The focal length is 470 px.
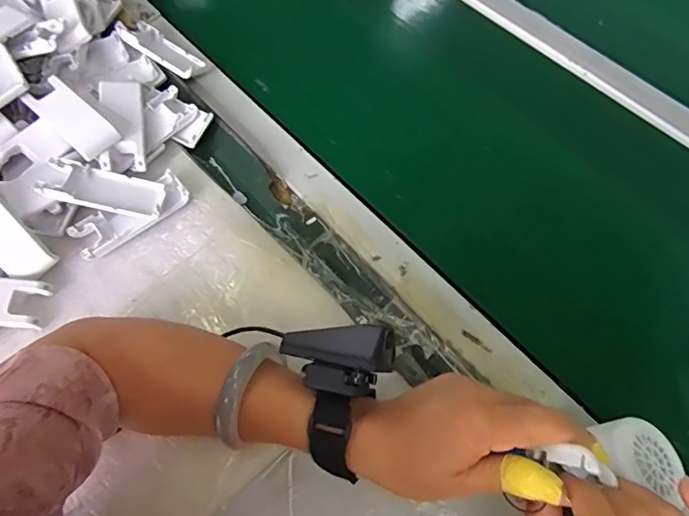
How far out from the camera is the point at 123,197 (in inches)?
16.79

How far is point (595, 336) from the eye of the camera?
441mm

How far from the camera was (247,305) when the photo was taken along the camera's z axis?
389mm

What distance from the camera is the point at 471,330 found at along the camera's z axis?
395 millimetres

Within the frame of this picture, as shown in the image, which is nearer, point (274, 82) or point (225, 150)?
point (225, 150)

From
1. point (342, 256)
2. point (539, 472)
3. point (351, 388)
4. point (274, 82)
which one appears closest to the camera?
point (539, 472)

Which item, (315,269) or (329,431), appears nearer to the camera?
(329,431)

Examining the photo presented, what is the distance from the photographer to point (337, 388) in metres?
0.28

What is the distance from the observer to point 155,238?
425 millimetres

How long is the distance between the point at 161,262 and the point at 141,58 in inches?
9.74

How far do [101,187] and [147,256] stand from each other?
0.08m

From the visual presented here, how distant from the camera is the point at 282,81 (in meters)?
0.67

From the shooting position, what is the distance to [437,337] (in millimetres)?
392

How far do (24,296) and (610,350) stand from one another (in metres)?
0.51

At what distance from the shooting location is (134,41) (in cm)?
50.0

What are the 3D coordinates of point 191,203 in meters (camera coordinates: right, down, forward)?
(-0.142, -0.050, 0.438)

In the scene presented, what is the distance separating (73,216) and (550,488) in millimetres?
425

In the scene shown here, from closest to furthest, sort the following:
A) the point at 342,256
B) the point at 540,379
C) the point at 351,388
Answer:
the point at 351,388, the point at 540,379, the point at 342,256

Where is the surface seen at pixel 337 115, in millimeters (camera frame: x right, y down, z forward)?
(-10, -228, 753)

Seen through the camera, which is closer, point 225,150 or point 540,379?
point 540,379

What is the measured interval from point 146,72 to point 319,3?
260 millimetres

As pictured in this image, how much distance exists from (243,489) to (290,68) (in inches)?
21.44

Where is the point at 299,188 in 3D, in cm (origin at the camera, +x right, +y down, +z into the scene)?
(-4.4, -6.8, 46.0)
